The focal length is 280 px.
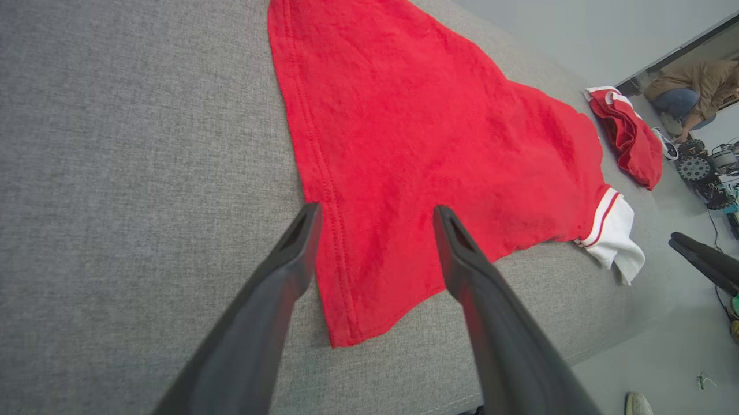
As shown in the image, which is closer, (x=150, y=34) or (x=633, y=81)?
(x=150, y=34)

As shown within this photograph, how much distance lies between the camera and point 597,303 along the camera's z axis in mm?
296

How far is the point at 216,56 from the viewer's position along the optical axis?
169mm

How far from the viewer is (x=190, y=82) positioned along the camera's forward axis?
157 millimetres

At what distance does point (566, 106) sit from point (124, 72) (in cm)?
39.9

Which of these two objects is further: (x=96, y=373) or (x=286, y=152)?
(x=286, y=152)

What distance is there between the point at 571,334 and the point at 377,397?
221 millimetres

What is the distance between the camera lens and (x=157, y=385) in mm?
117

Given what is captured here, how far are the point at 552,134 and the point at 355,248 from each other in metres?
0.265

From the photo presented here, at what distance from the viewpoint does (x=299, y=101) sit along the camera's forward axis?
0.184 meters

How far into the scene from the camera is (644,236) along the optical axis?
0.404 meters

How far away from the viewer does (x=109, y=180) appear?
12.6cm

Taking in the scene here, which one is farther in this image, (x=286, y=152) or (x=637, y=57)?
(x=637, y=57)

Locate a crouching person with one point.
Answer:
(690,89)

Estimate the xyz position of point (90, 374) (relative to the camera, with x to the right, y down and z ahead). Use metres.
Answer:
(-0.114, 0.072, 0.107)

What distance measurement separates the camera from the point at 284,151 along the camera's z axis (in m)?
0.170

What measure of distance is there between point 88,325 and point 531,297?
0.959 ft

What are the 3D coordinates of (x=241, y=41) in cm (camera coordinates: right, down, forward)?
(-8.3, -10.4, 18.1)
